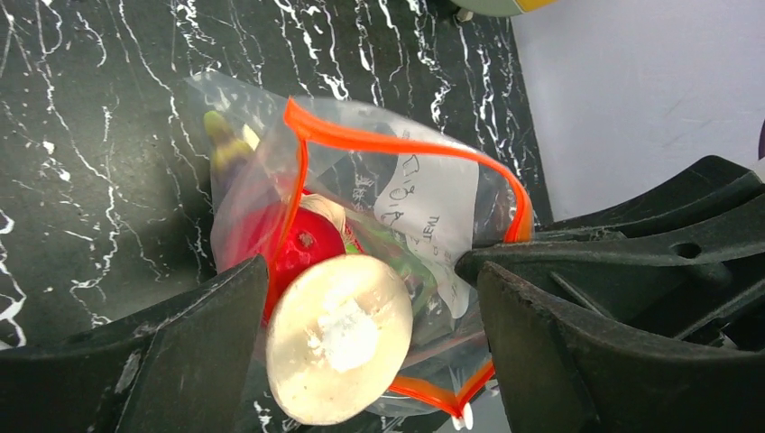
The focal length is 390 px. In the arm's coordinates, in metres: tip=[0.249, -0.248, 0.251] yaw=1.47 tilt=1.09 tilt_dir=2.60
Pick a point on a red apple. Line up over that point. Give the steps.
Red apple: pixel (308, 244)
Where the gripper would land: (331, 265)
Gap right in the picture ≈ 0.003 m
Gap up in the picture ≈ 0.009 m
Picture right, in the arm's axes = (cos(yaw), sin(yaw)) = (cos(1.47), sin(1.47)) = (0.101, 0.995)
Picture up, in the arm's axes = (-sin(yaw), cos(yaw)) = (-0.995, 0.101)
Move = gap right · picture right + gap up · picture up = 0.003 · (0.101, 0.995) + 0.009 · (-0.995, 0.101) = (-0.009, 0.004) m
New position = tip + move = (0.249, -0.248) + (-0.009, 0.004) = (0.240, -0.244) m
Length of the move = √((-0.009)² + 0.004²) = 0.010 m
Lined up before the move (within 0.02 m)? 0.010 < 0.02, so yes
